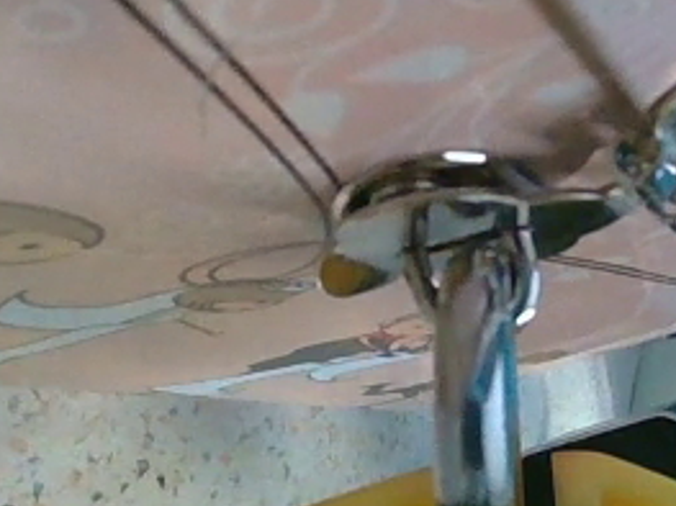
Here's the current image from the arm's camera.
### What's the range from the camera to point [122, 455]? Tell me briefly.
Estimated at 17.7 cm.

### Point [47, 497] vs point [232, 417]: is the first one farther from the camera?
No.

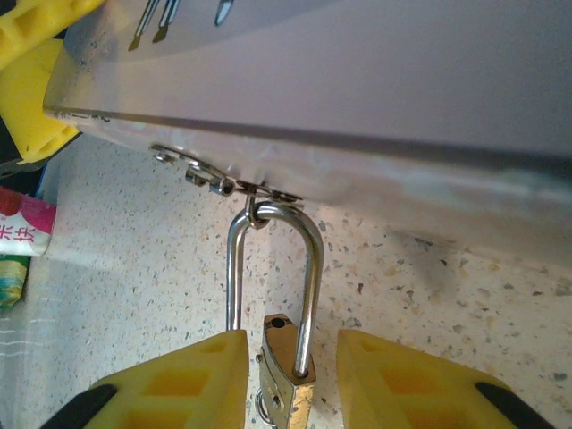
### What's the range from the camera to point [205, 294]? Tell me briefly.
Estimated at 17.9 cm.

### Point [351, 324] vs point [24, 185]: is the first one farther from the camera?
No.

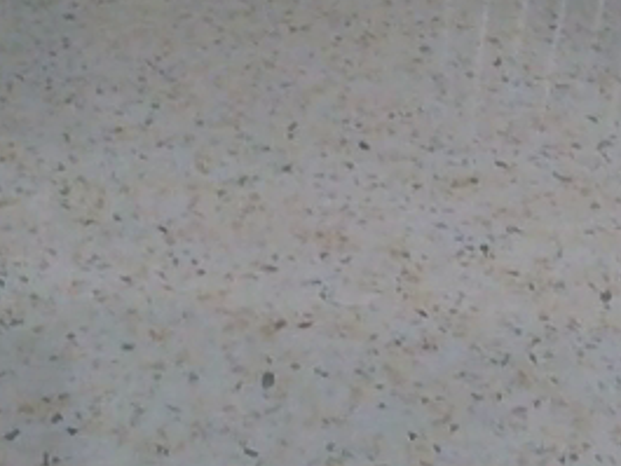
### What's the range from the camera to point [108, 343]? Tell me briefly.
Estimated at 23.7 cm.

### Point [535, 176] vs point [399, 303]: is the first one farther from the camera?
Yes.

